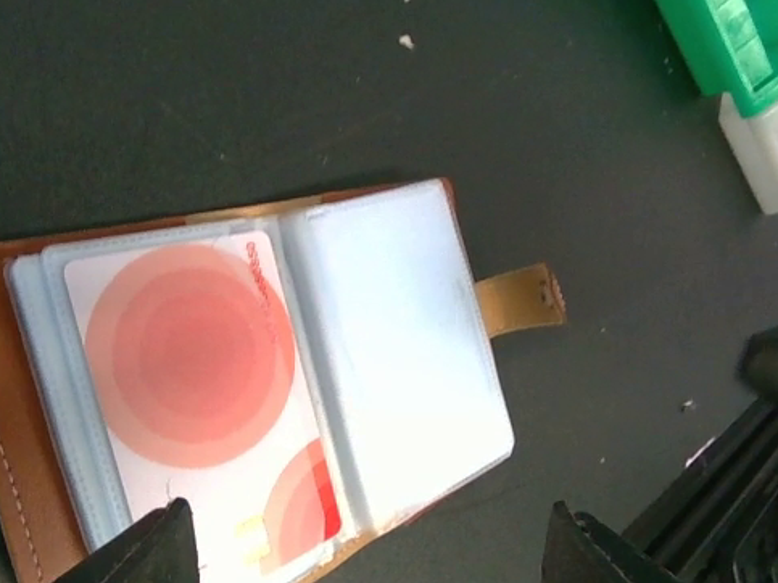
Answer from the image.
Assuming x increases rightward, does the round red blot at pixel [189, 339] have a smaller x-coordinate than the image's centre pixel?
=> yes
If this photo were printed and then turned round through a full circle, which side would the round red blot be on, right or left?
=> left
